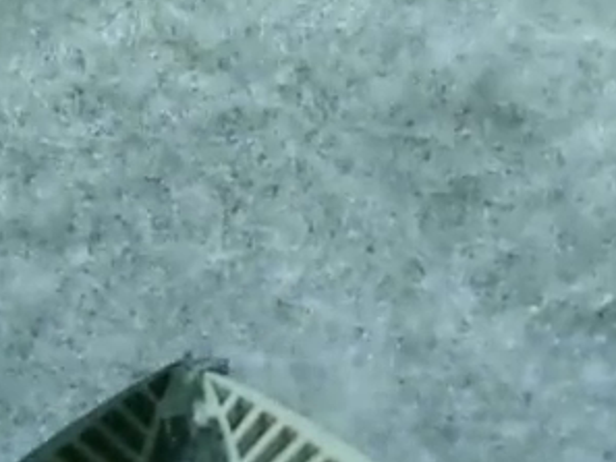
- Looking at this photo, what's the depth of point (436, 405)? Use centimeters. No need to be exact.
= 14
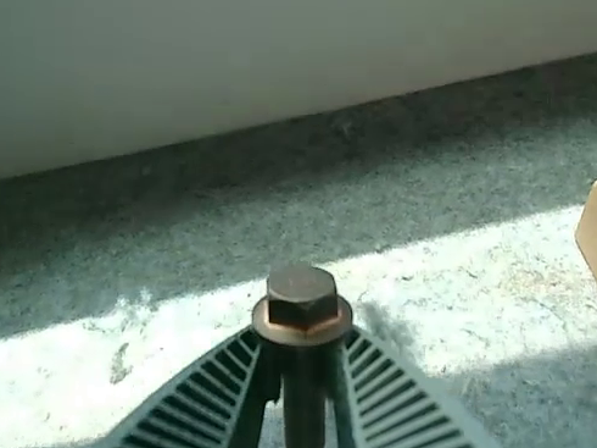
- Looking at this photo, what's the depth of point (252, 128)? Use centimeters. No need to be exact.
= 50
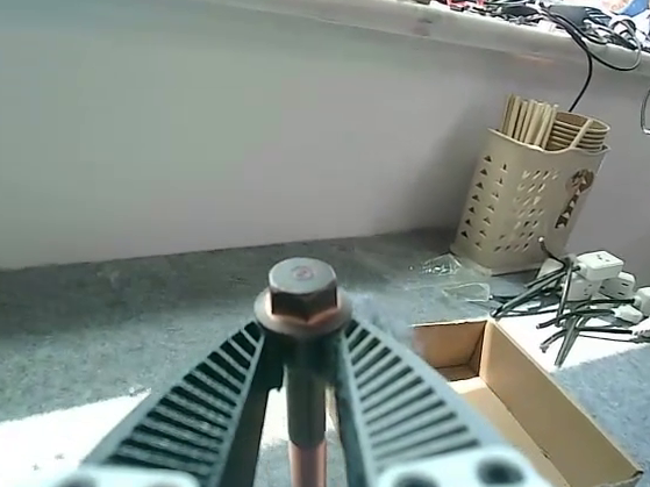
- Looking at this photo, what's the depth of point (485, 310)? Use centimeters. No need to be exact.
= 55
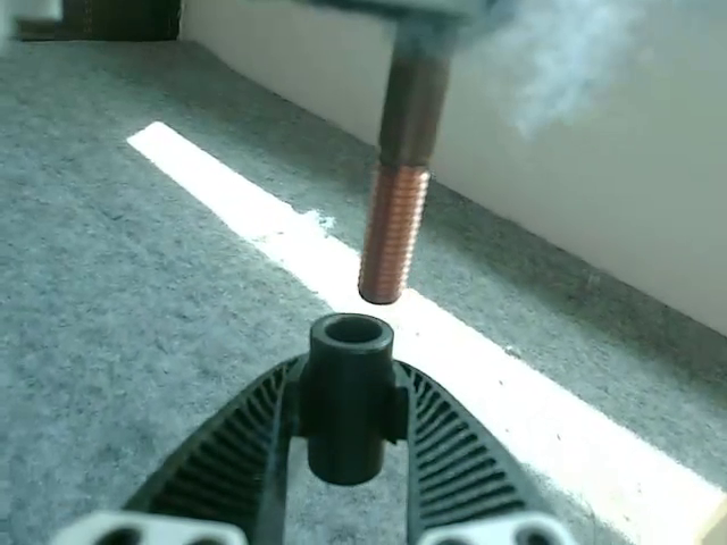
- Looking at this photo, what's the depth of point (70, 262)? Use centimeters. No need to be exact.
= 30
